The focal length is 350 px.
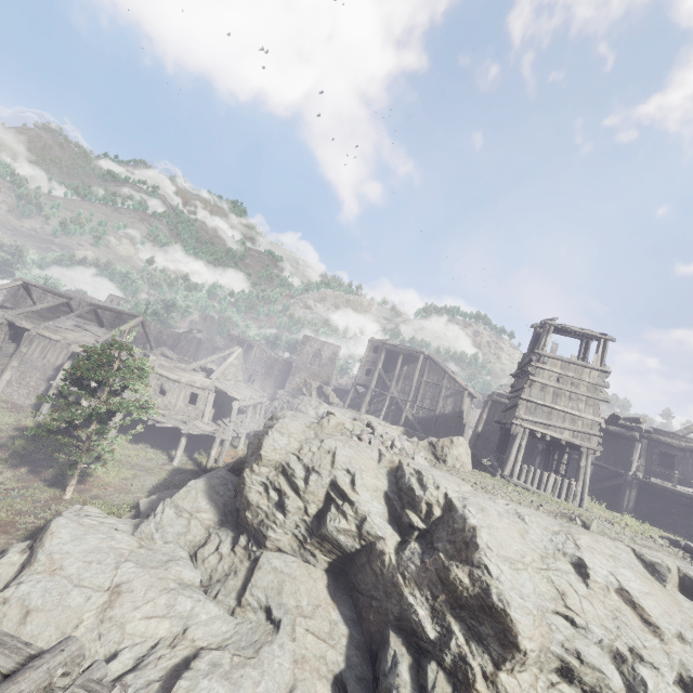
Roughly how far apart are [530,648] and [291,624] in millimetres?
5842

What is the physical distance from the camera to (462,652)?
25.4 feet

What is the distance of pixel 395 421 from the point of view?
39.0 m

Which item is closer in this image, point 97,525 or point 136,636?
point 136,636

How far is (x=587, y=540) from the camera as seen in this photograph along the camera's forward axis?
10195 millimetres

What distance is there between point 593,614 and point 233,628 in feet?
29.9

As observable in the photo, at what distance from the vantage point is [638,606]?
8734 mm

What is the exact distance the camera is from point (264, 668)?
8.08 m

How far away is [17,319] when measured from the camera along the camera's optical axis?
26.5 meters

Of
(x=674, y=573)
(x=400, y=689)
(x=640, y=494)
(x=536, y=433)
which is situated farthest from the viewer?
(x=640, y=494)

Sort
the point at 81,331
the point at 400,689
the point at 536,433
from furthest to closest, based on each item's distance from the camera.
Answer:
the point at 81,331
the point at 536,433
the point at 400,689

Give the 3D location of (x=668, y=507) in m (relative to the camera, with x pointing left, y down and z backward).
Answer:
(-18.16, 9.06, -19.53)

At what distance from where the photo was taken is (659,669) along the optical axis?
25.6 ft

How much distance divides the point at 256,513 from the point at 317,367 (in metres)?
40.8

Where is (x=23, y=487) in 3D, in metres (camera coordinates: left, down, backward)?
(14.45, 6.32, -15.49)

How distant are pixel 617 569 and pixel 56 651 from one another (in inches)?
492

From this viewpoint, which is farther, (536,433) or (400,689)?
(536,433)

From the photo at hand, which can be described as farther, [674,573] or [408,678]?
[674,573]

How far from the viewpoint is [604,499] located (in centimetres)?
2134

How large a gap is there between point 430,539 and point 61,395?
17.0 metres

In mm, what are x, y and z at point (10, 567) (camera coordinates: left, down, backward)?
(9627, 6341, -9922)

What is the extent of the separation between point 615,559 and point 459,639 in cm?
561

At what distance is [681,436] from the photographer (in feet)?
66.3
